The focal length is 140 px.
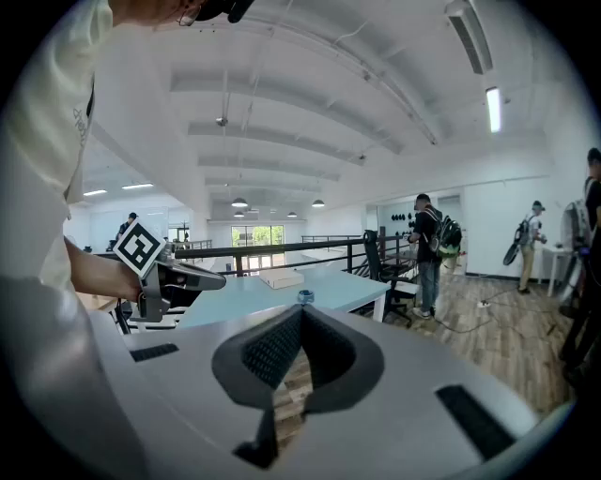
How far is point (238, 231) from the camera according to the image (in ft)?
19.093

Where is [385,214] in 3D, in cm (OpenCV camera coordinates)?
(386.7, -109.8, 603.4)

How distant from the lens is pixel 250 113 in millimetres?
1875

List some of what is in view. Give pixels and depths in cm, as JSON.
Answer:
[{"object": "tape roll", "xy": [306, 296], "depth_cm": 69.9}]

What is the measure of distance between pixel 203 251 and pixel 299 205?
19.512 ft

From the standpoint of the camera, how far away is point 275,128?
3.056 m

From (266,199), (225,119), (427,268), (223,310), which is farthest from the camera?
(266,199)

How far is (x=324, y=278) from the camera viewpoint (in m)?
1.086

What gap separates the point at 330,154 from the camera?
13.187 ft

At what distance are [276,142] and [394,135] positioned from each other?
316.3cm

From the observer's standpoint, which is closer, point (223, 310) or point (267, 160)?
point (223, 310)

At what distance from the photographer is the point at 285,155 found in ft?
14.054

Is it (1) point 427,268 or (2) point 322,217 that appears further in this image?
(2) point 322,217

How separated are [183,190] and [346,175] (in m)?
5.905

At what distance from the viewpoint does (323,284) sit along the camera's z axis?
965mm

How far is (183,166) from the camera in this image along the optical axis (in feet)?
9.433

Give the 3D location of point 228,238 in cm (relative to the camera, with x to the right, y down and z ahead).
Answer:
(-335.0, 4.1, 602.1)

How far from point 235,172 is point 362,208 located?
202.17 inches
